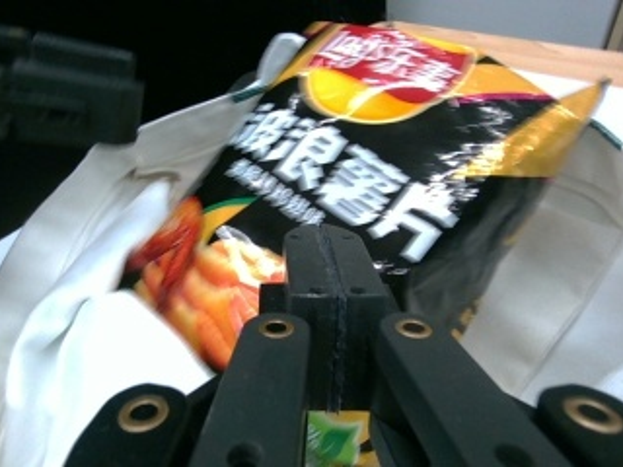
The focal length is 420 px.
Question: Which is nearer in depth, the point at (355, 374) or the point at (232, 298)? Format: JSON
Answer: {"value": "point at (355, 374)"}

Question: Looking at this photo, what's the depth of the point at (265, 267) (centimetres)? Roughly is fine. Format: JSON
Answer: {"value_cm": 13}

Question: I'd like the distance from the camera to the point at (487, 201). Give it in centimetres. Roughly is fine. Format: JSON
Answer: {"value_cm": 14}

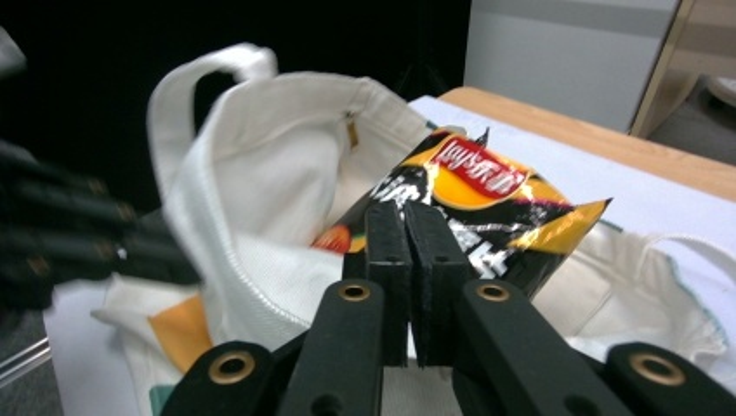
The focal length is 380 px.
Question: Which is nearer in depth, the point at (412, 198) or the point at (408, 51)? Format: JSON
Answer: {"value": "point at (412, 198)"}

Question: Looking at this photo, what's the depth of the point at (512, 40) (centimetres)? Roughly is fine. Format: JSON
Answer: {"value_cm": 145}

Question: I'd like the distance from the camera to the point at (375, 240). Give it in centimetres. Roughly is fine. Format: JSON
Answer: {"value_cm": 9}

